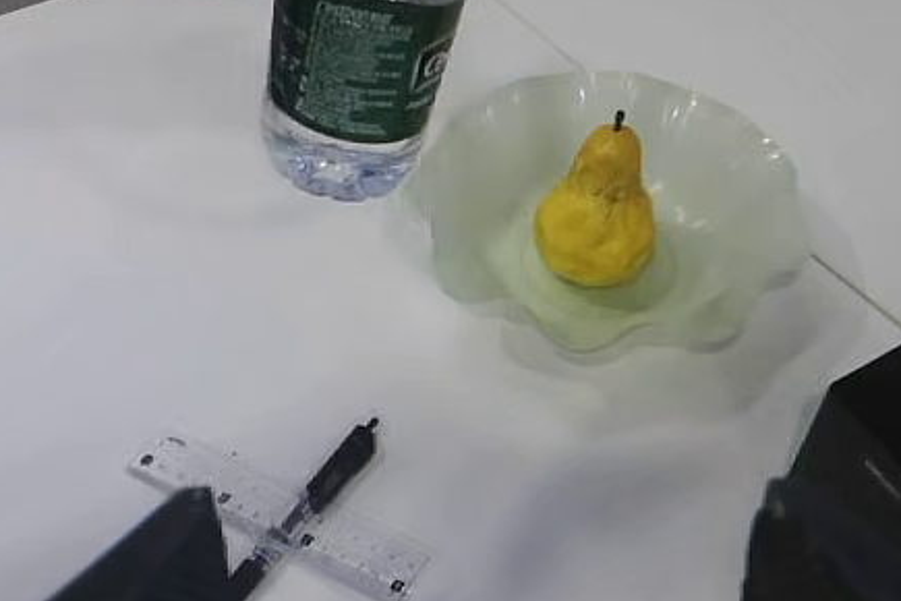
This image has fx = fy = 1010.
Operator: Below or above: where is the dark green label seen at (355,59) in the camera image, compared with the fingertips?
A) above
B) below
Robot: A) above
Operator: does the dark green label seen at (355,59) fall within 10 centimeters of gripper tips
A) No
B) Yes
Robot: A) No
